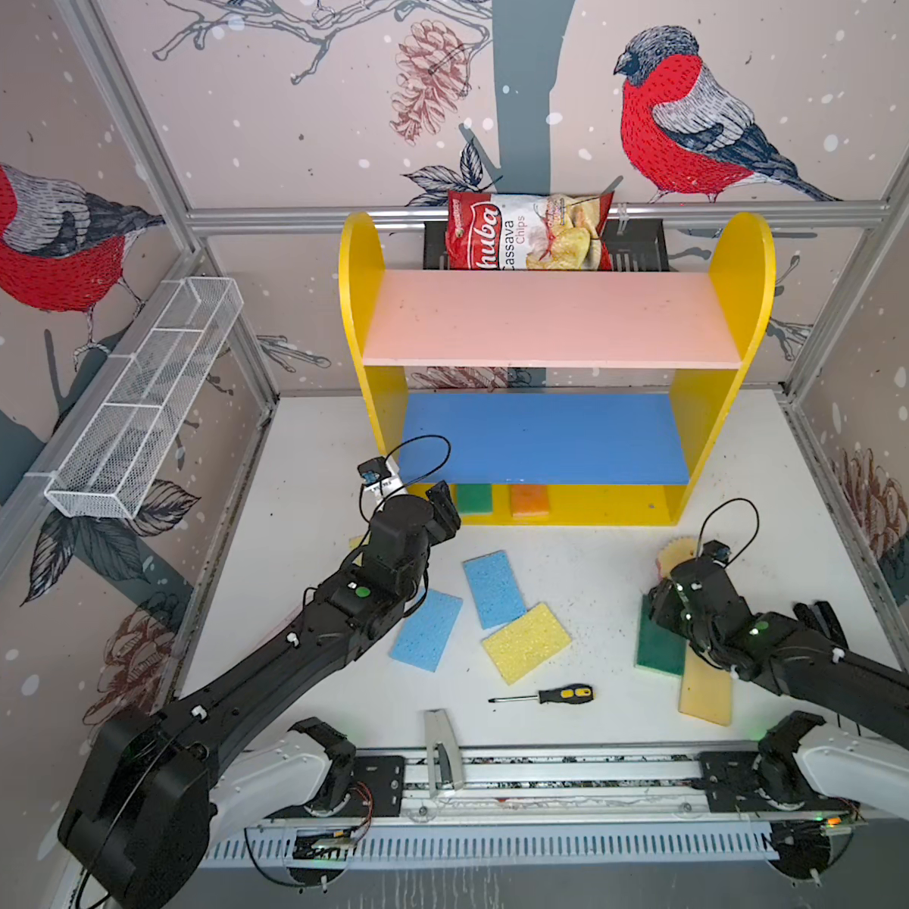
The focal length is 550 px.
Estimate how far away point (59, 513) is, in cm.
65.2
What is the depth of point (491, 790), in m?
0.76
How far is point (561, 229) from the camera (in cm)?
87.6
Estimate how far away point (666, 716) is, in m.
0.81
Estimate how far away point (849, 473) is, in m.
1.09
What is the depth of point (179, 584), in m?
0.95
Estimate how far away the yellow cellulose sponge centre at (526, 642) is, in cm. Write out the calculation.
Edge pixels: (495, 663), (558, 620)
Physical size ≈ 12.0 cm
Size in the image = √((558 − 495)² + (663 − 620)²) = 76 px
Depth = focal length × physical size ÷ size in the image = 550 × 12.0 ÷ 76 = 86.8 cm
